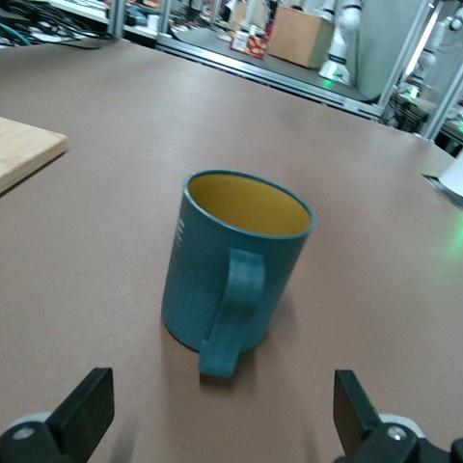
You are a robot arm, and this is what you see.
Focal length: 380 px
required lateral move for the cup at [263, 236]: Right
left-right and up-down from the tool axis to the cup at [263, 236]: Right: 1.8 cm, up: 6.0 cm
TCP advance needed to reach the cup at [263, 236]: 2.5 cm
